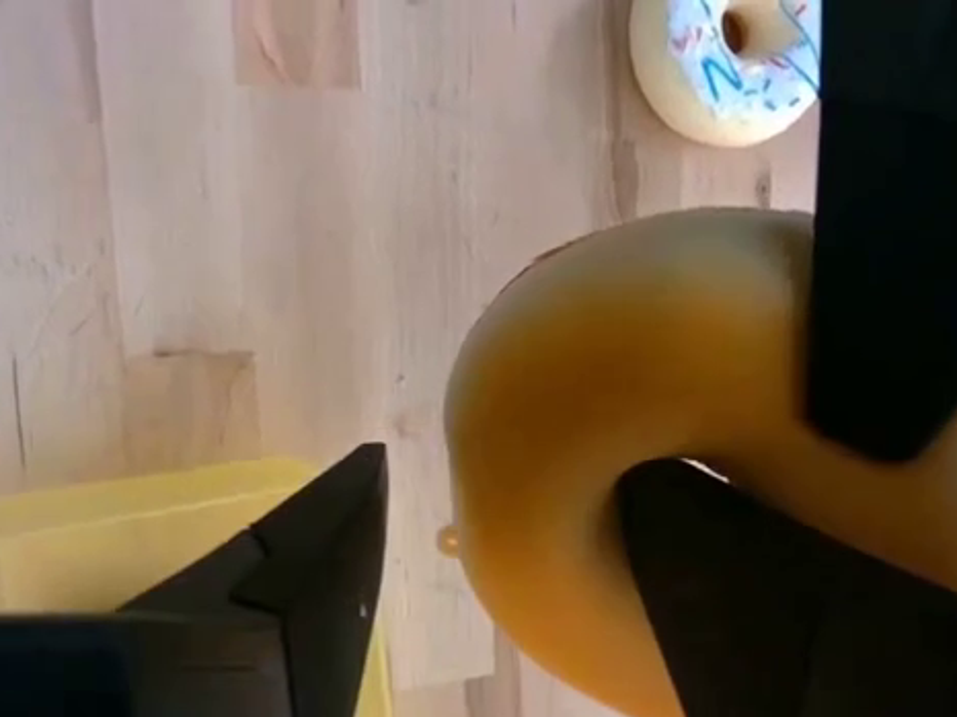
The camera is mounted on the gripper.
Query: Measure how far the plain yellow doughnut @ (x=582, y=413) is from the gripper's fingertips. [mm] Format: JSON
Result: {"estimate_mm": 31}
